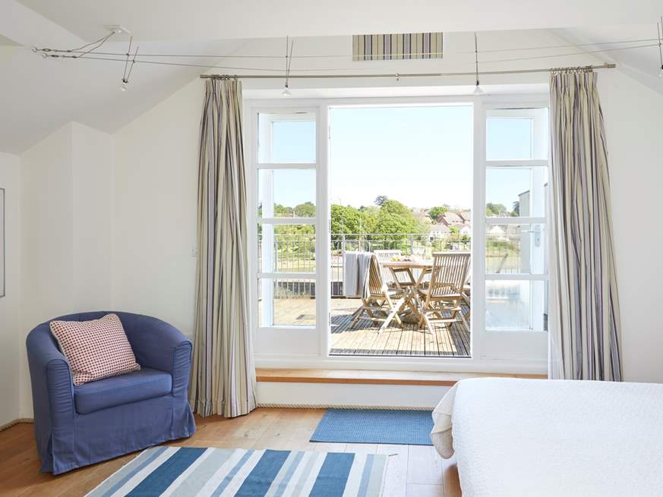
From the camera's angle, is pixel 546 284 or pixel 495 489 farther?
pixel 546 284

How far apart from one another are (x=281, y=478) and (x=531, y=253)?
229 cm

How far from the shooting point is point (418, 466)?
251 cm

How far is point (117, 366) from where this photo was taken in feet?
9.54

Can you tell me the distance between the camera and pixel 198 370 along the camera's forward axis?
343 centimetres

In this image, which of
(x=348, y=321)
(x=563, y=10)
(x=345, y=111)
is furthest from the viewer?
(x=345, y=111)

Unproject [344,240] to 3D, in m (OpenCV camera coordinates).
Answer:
(0.22, -0.14, 7.58)

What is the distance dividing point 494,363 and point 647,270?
4.09 ft

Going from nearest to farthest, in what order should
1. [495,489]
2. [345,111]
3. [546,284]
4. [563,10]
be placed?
[495,489] → [563,10] → [546,284] → [345,111]

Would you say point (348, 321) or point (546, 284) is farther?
point (348, 321)

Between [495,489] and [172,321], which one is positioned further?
[172,321]

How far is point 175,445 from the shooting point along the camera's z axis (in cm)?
290

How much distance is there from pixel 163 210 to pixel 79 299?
83 cm

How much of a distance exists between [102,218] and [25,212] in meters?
0.46

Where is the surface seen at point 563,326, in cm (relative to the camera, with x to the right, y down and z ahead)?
(155, 52, 298)

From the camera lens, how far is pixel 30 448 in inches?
117

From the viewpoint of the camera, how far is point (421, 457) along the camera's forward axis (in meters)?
2.61

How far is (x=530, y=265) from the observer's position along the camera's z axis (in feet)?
11.1

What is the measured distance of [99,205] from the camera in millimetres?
3583

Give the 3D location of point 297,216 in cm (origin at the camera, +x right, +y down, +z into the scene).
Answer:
(-26, -25, 372)

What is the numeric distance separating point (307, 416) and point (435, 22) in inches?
102

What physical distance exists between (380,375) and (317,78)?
2218mm

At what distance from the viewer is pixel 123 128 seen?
3713 millimetres
